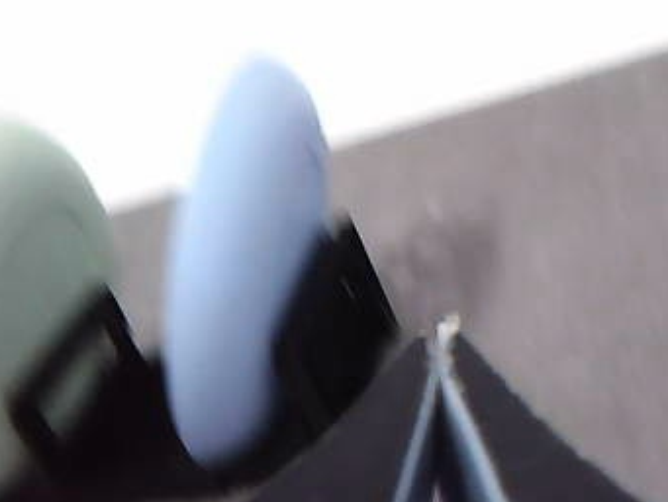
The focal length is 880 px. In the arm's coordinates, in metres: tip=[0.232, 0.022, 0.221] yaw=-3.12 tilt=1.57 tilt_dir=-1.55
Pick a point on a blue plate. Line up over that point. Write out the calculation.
Blue plate: at (245, 257)
Spot straight below the gripper: below the image
Error right in the image: about -0.105 m
Error up in the image: about 0.219 m
Image right, in the arm's axes = (cos(yaw), sin(yaw)) = (cos(-3.12), sin(-3.12)) = (-1.000, -0.022)
Image up, in the arm's axes = (-sin(yaw), cos(yaw)) = (0.022, -1.000)
Move = error right * image right + error up * image up = -0.105 * (-1.000, -0.022) + 0.219 * (0.022, -1.000) = (0.110, -0.217) m
Target = tip + move = (0.232, 0.022) + (0.110, -0.217) = (0.342, -0.195) m
Distance to move = sqrt(0.110^2 + (-0.217)^2) = 0.243 m
Lined up before moving (within 0.02 m)? 0.243 >= 0.02, so no
